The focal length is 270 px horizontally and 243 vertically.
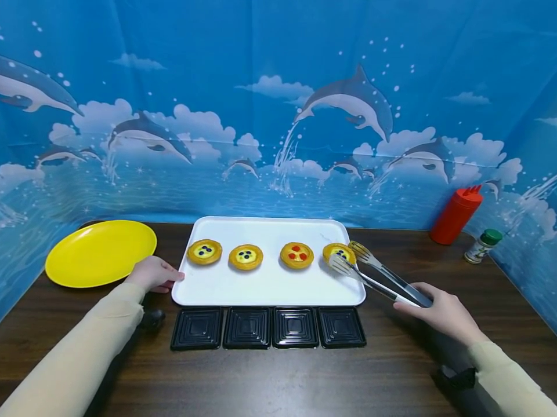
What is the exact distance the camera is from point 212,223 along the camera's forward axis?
67.5cm

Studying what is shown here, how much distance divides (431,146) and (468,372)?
45.4 cm

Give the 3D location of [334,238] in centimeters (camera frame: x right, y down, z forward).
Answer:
(14.1, 8.5, 68.0)

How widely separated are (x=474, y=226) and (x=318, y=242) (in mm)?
429

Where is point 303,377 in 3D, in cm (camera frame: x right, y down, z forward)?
(4.0, 29.7, 43.2)

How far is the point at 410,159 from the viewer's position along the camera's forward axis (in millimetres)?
595

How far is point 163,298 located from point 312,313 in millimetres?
280

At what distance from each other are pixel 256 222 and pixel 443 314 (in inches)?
17.36

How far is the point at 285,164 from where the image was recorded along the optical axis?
60.5 centimetres

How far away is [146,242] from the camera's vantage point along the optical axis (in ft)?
1.990

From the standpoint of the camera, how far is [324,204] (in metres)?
0.687

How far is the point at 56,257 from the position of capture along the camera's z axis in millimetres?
561

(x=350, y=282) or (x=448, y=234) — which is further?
(x=448, y=234)

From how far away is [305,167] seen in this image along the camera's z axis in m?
0.608

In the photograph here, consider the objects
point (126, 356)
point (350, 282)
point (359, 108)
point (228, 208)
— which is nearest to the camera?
point (126, 356)

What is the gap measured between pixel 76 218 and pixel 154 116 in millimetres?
355

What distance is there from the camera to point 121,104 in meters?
0.505

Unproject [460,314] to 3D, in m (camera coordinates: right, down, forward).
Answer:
(0.289, 0.188, 0.425)

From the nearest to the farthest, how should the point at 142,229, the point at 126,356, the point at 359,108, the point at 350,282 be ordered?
the point at 126,356 → the point at 359,108 → the point at 350,282 → the point at 142,229

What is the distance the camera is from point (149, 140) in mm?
550

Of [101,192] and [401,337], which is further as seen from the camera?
[101,192]

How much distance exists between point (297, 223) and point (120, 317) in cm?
44.0
